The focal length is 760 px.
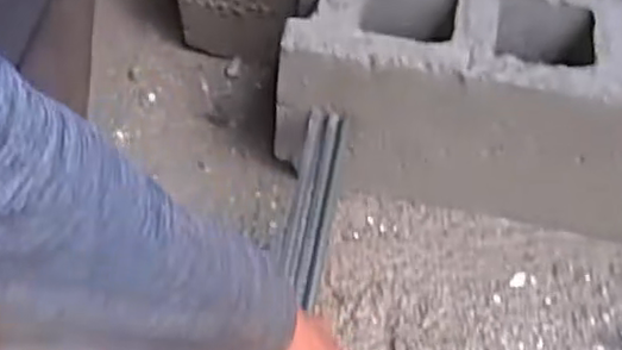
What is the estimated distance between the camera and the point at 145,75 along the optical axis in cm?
78.0

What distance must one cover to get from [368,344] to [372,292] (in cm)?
4.9

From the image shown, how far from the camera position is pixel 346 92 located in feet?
2.025

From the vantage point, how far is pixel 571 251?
0.716 metres

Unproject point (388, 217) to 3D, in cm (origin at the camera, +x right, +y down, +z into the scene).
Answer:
(7.3, 4.0, 72.6)

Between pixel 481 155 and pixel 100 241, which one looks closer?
pixel 100 241

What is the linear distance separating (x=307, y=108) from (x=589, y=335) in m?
0.312

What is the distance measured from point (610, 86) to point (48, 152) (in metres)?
0.433

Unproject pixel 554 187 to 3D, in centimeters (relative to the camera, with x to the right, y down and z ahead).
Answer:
(21.2, 1.1, 67.5)

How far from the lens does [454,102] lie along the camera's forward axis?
609 millimetres

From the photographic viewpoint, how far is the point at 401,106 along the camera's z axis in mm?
624

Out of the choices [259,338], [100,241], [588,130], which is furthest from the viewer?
[588,130]

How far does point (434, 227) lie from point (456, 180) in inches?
2.11

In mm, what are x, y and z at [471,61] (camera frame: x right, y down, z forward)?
(120, -86, 581)

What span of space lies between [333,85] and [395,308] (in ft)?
0.693

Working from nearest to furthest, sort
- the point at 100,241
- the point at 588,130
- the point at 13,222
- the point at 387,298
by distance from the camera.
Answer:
1. the point at 13,222
2. the point at 100,241
3. the point at 588,130
4. the point at 387,298

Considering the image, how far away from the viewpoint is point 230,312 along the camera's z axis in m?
0.396

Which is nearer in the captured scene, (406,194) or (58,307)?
(58,307)

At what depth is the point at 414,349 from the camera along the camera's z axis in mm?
663

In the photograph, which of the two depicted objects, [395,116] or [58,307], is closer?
[58,307]

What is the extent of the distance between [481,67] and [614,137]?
119mm

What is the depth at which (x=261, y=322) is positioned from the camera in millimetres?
411

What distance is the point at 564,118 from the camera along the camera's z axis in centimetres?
59.4
